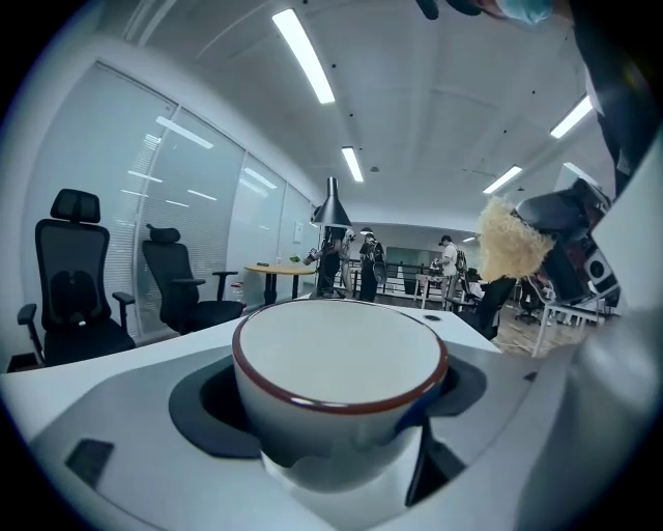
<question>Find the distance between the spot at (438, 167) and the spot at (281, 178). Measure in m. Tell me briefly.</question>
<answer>Roughly 3.95 metres in a straight line.</answer>
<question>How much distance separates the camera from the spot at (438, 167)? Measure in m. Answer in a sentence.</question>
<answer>The depth is 3.30 metres.</answer>
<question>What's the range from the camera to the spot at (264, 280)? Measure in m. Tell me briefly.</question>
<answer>About 2.54 metres.</answer>
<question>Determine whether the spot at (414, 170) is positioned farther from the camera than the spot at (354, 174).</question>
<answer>Yes</answer>
